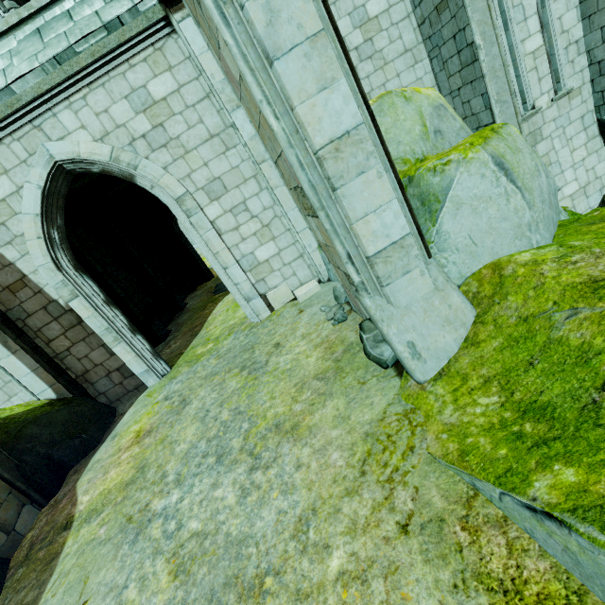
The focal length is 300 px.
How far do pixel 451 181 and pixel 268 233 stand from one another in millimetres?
4219

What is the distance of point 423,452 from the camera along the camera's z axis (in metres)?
2.49

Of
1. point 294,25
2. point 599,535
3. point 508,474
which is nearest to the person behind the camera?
point 599,535

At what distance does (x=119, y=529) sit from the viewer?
3.62m

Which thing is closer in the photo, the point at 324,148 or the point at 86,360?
the point at 324,148

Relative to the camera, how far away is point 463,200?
3.44 m

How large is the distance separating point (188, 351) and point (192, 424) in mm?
3838

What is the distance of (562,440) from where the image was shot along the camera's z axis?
1.76 metres

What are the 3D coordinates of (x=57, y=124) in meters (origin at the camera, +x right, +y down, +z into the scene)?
(-4.54, -3.30, 5.60)

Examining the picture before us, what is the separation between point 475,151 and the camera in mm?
3348

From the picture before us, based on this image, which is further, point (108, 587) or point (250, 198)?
point (250, 198)

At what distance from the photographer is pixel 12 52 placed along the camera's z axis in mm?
5383

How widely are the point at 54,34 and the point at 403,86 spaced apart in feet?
24.1

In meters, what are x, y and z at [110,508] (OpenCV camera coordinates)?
(-2.60, 2.78, 4.09)

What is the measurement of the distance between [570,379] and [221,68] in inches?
188

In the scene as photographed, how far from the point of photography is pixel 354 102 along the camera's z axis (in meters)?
2.53

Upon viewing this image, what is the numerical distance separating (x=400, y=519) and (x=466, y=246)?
2.89 meters

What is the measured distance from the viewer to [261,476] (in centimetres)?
317

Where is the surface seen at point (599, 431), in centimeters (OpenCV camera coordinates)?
(162, 70, 165)

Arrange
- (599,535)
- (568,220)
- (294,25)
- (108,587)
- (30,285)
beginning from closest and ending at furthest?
(599,535) < (294,25) < (108,587) < (568,220) < (30,285)

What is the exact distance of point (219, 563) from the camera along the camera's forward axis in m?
2.60

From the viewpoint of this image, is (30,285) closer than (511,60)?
Yes

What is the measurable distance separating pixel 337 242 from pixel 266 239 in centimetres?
410
